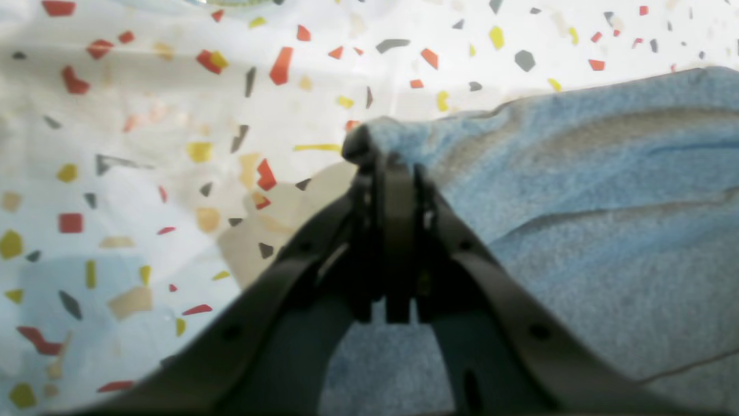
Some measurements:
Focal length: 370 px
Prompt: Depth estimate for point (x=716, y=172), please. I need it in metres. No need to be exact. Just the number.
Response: 0.23

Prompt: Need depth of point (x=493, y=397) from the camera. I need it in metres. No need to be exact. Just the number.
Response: 0.07

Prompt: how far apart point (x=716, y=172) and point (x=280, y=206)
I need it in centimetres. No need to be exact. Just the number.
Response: 28

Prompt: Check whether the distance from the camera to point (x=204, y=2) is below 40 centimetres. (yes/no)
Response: Yes.

